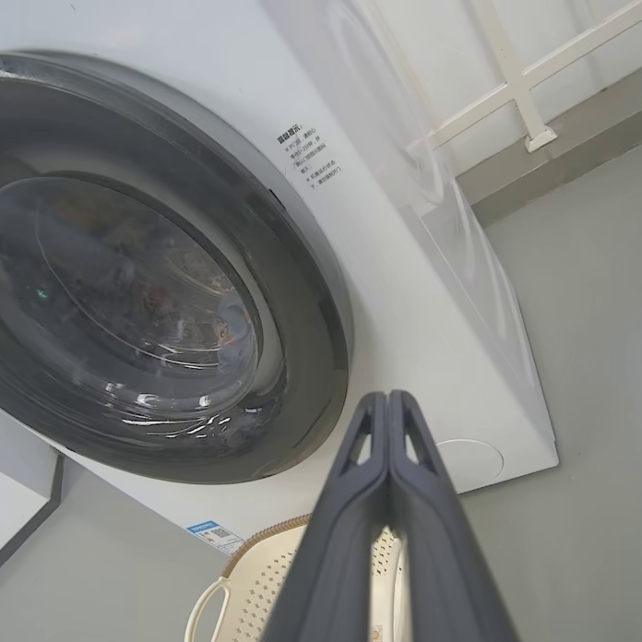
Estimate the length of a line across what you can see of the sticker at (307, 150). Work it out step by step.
Real size ≈ 4.4 cm
Endpoints: (292, 126), (326, 181)
Apparent size = √((326 − 292)² + (181 − 126)²) = 65 px
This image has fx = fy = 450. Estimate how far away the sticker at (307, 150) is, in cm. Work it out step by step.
Distance = focal length × real size / apparent size = 450 × 4.4 / 65 = 30.5 cm
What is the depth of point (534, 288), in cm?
78.5
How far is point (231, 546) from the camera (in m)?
0.706
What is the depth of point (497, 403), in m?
0.448
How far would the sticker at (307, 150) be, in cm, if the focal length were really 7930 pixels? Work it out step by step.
Distance = focal length × real size / apparent size = 7930 × 4.4 / 65 = 536.8 cm
